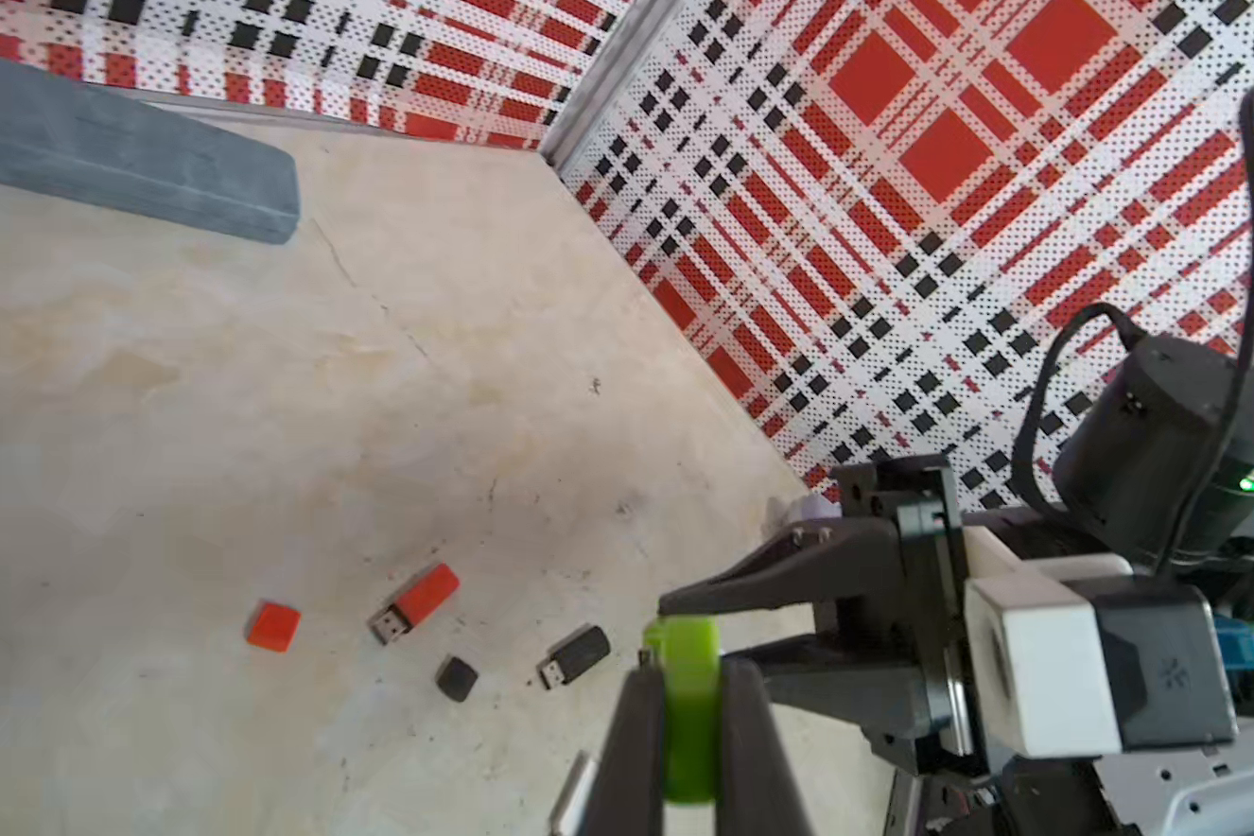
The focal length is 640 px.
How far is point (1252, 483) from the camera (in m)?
0.206
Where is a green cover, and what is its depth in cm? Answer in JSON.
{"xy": [689, 727], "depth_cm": 8.9}
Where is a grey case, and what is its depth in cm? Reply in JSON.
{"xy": [113, 158], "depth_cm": 36.3}
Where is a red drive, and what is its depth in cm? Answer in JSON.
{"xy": [418, 600], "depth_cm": 34.9}
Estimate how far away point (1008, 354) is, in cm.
69.7
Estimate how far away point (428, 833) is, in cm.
29.4
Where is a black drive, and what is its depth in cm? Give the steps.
Position in the image: (574, 656)
Opposite edges: (540, 679), (607, 635)
Size in pixels = √((607 − 540)² + (679 − 635)²) = 80 px
True size ≈ 4.9 cm
Depth = focal length × true size ÷ size in pixels = 640 × 4.9 ÷ 80 = 39.2 cm
